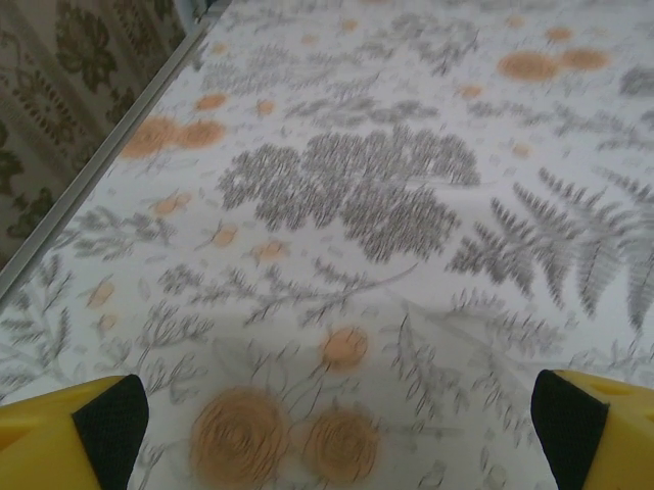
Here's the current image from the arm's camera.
> Does the end effector need a leftward or rightward shift to align with the floral-printed table cover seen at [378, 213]?
(1) right
(2) left
1
> How far must I push the gripper forward so the fingertips line up with the floral-printed table cover?
(1) 73 millimetres
(2) 39 millimetres
(3) 253 millimetres
(4) 136 millimetres
4
